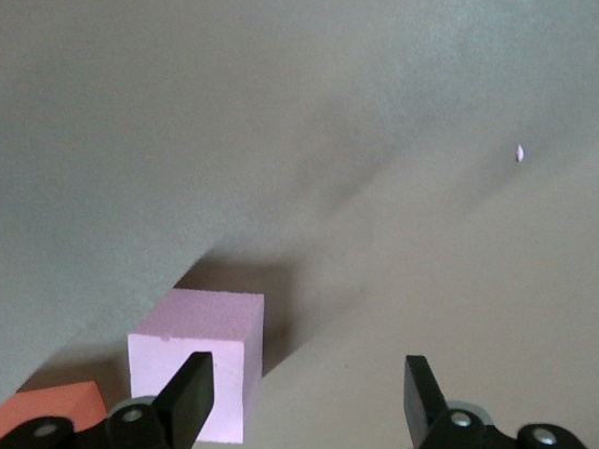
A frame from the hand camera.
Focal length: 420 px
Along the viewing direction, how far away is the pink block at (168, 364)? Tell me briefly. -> Roughly 214 millimeters from the viewpoint.
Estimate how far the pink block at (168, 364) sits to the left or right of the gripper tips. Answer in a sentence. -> I'd say 76 millimeters left.
